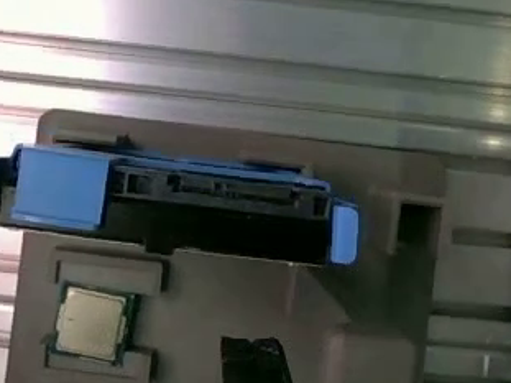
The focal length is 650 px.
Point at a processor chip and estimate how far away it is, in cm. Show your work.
Location: (94, 316)
Edge pixels: (57, 317), (127, 329)
Span in pixels = sqrt((127 - 57)^2 + (329 - 317)^2) = 71 px
Physical span: about 3.6 cm
Distance = focal length * physical span / span in pixels = 650 * 3.6 / 71 = 33.0 cm
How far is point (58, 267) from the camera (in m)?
0.330
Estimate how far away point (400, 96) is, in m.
0.354
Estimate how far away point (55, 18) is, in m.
0.352
